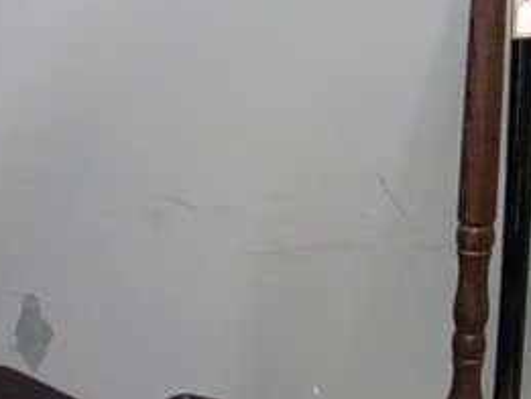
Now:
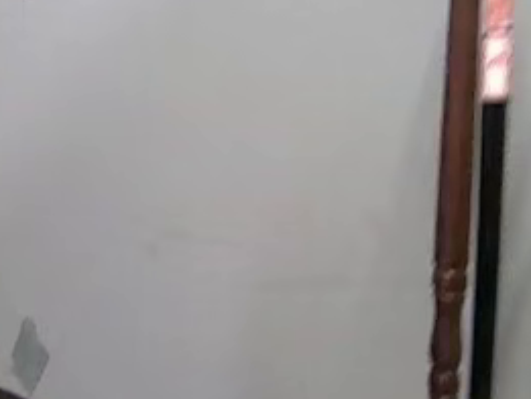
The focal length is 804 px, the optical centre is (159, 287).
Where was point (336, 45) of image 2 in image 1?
[348, 0]
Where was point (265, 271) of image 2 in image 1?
[274, 239]
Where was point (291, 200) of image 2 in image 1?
[302, 164]
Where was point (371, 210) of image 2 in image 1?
[385, 172]
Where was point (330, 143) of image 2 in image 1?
[342, 103]
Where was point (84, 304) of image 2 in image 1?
[88, 278]
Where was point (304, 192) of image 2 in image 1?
[314, 155]
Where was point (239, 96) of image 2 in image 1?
[245, 57]
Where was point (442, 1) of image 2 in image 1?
out of view
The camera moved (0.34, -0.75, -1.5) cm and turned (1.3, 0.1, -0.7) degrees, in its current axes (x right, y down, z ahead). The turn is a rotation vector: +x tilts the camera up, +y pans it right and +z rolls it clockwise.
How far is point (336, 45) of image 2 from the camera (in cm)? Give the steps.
In image 1: (348, 0)
Lens distortion: small
Without the rotation = (348, 0) rotated by (-1.3, -0.1, 0.7) degrees = (348, 23)
Shift in y = 23 - 45 = -22 px
Pixels from centre = 23 - 287 = -264 px
Depth = (focal length × move down - pixels from centre × move ahead) / shift = (804 × (-0.75) - (-264) × (-1.5)) / (-22) = (-603 - 396) / (-22) = -999 / (-22) = 45.4 cm
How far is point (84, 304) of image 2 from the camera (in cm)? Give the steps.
In image 1: (88, 278)
Lens distortion: small
Without the rotation = (88, 278) rotated by (-1.3, -0.1, 0.7) degrees = (87, 295)
Shift in y = 295 - 304 = -9 px, too small to triangulate
Depth ≈ 68.5 cm
